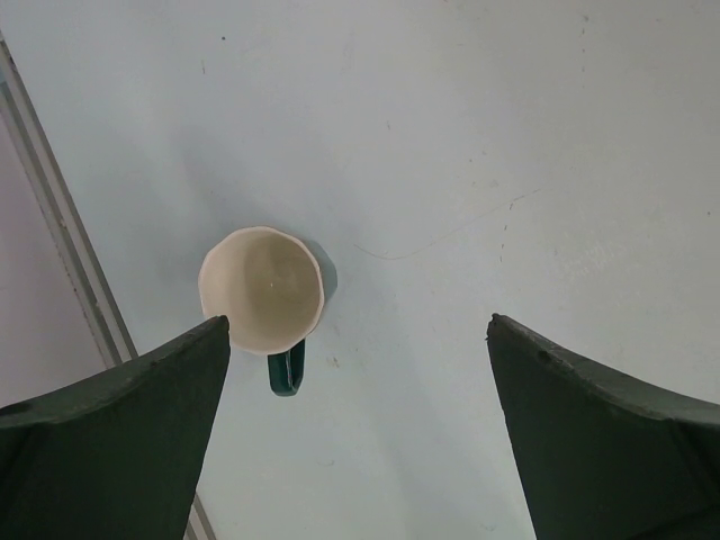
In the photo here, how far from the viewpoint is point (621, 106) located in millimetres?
363

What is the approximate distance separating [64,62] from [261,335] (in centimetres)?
32.9

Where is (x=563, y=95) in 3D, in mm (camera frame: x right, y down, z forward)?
(167, -150, 367)

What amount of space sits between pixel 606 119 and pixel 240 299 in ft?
1.082

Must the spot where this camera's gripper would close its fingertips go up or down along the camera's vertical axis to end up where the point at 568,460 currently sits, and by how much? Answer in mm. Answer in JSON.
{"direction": "down", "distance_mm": 22}

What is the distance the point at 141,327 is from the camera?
40.5 cm

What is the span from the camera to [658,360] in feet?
1.218

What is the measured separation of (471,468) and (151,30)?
0.485 m

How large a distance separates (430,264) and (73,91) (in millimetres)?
361

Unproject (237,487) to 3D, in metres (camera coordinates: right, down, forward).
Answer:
(-0.117, 0.200, 0.407)

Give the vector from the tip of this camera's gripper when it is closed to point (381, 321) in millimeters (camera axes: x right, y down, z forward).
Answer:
(18, 24, 239)

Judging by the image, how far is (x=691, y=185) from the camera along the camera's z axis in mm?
362

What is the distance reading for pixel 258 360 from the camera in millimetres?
399

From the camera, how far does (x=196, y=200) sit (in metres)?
0.396

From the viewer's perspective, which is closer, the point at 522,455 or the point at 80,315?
the point at 522,455

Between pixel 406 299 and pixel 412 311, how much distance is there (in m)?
0.011

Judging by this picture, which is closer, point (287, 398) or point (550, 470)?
point (550, 470)

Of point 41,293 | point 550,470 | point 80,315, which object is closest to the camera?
point 550,470

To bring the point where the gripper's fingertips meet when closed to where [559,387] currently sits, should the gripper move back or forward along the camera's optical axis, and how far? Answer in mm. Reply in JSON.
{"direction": "back", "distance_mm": 55}

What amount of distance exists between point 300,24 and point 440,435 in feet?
1.253

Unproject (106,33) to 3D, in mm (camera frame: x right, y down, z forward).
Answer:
(-233, -218, 394)

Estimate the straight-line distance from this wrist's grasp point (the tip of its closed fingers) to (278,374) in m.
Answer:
0.165

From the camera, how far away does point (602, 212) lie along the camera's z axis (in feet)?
1.210

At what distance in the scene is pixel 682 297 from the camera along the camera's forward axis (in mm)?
367

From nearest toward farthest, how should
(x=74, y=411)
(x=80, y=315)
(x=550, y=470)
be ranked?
(x=74, y=411) < (x=550, y=470) < (x=80, y=315)

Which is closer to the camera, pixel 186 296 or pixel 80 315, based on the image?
pixel 186 296

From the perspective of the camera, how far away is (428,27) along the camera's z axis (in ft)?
1.222
